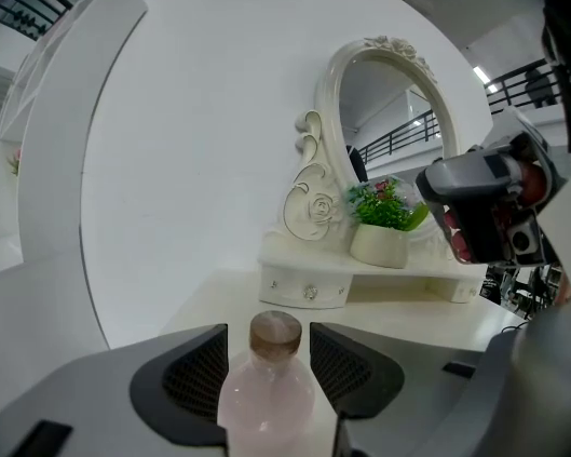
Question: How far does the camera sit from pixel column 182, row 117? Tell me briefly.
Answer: Looks like 36.1 cm.

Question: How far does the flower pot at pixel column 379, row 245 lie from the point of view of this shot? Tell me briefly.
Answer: It's 29.7 cm away.

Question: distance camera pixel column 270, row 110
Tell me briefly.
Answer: I'd estimate 37.2 cm.

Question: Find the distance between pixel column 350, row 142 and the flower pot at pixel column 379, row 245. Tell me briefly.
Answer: About 27.6 cm, straight-line.

